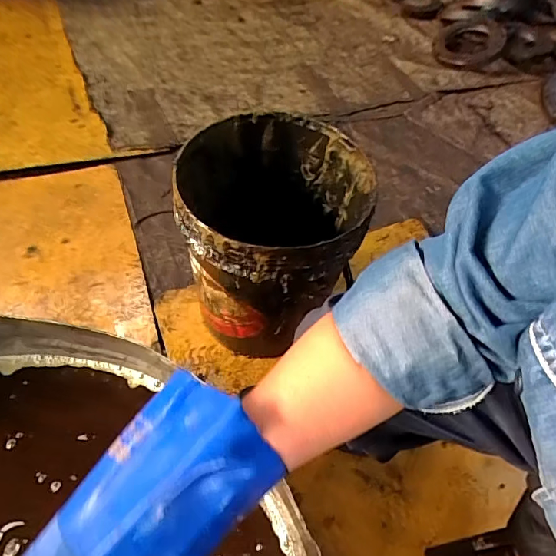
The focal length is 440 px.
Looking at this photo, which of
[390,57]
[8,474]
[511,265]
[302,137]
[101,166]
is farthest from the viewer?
[390,57]

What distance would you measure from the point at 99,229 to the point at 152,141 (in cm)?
25.8

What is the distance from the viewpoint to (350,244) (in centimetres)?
60.3

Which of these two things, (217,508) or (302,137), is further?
(302,137)

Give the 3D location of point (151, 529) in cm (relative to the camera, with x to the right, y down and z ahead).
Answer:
(-6.8, 13.5, 23.6)

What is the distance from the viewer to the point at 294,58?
115.2 centimetres

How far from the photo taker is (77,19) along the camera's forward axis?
1.403m

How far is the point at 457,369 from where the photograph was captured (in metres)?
0.289

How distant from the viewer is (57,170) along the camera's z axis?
3.359ft

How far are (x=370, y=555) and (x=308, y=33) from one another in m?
1.225

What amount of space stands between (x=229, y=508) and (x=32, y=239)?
0.868 meters

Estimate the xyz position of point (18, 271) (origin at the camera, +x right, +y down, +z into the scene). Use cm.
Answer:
(-53.0, -1.3, 89.5)

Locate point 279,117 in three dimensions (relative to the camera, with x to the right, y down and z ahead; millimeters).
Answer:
(3, -250, 684)

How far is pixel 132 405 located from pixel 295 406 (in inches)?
9.73

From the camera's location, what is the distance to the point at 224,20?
3.929 feet

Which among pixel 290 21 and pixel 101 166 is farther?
pixel 290 21

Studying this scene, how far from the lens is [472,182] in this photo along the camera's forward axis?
27.4cm

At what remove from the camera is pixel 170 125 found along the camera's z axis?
1.081 meters

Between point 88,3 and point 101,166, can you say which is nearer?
point 101,166

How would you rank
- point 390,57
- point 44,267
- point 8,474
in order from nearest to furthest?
point 8,474 → point 44,267 → point 390,57

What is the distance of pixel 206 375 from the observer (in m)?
0.799

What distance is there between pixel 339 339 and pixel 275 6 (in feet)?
3.852

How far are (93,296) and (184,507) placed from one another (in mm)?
693
